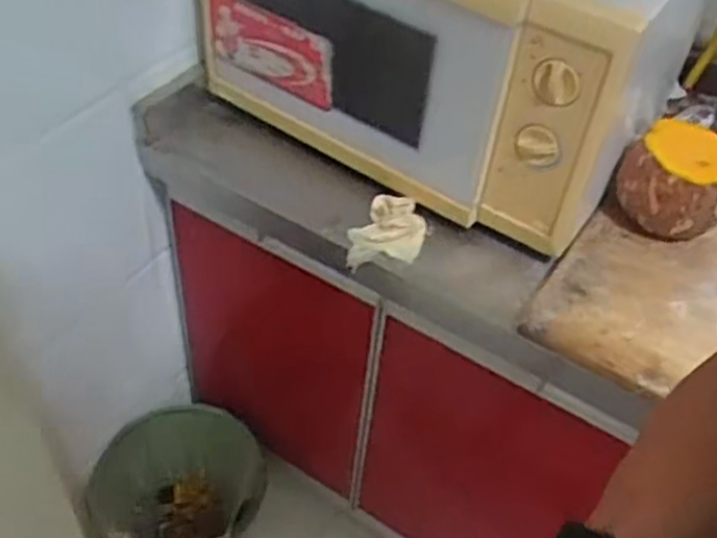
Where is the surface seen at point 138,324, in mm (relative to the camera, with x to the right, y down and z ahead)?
(-343, 87, 1246)

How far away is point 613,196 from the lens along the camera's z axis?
2.986ft

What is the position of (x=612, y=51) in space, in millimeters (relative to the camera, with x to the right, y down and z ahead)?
(218, -187, 693)

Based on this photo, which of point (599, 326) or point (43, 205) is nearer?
point (599, 326)

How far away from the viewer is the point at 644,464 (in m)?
0.473

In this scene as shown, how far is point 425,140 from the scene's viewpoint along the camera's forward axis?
0.843 m

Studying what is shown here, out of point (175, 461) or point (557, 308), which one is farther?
point (175, 461)

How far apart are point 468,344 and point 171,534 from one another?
73.0cm

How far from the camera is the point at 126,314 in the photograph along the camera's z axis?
4.013 ft

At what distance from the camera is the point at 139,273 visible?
1.178 meters

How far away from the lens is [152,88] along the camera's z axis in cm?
97.3

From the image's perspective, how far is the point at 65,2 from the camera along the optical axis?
3.230 feet

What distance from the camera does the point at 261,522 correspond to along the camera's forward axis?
1391mm

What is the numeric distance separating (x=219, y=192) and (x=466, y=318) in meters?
0.321

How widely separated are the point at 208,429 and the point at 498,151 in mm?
760

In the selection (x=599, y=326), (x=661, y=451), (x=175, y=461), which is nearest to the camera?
(x=661, y=451)

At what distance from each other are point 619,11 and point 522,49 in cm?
9.7

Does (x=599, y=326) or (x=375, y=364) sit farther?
(x=375, y=364)

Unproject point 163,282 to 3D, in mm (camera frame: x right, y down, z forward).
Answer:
(-295, 20, 1208)

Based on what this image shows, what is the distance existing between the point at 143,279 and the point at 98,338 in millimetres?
125

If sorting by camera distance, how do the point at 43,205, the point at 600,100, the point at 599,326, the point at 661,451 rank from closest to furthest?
the point at 661,451 < the point at 600,100 < the point at 599,326 < the point at 43,205

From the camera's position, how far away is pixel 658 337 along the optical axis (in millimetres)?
808

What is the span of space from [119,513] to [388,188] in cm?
73.9
